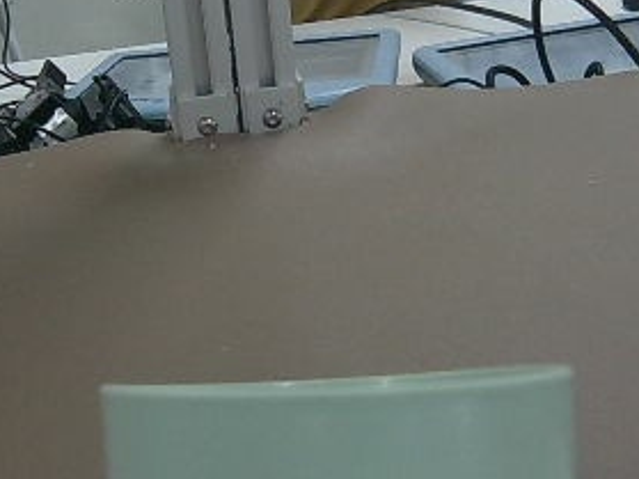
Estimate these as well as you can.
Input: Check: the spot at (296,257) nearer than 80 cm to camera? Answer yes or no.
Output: yes
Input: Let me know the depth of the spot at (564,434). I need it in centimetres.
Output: 13.8
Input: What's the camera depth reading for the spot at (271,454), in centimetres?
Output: 12.4
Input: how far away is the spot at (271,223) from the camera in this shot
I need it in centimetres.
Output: 43.7
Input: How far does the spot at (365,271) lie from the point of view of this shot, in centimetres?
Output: 39.1
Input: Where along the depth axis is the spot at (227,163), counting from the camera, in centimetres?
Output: 50.4
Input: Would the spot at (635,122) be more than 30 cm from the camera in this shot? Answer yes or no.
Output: yes
